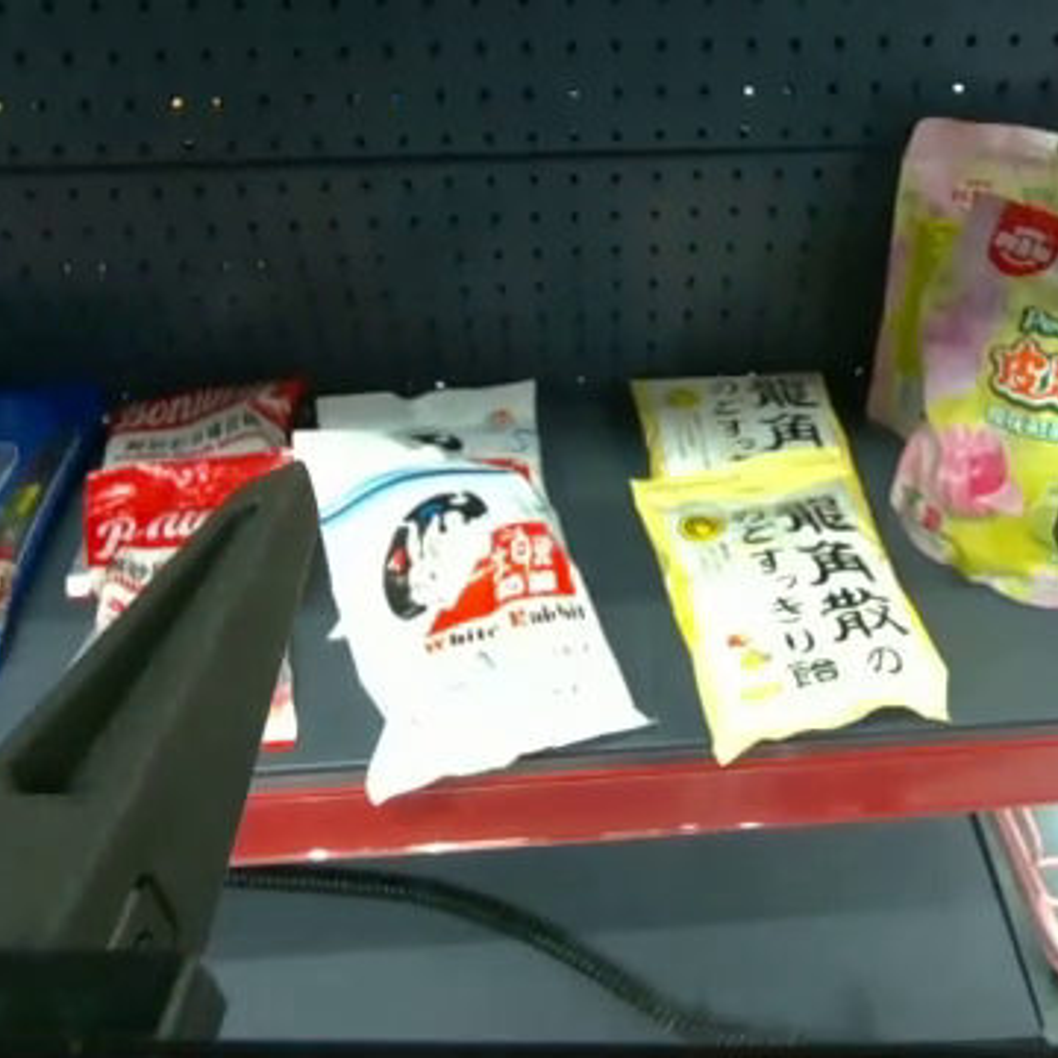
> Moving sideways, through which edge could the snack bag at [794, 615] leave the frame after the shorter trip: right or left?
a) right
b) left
a
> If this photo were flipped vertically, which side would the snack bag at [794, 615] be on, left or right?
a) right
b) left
a
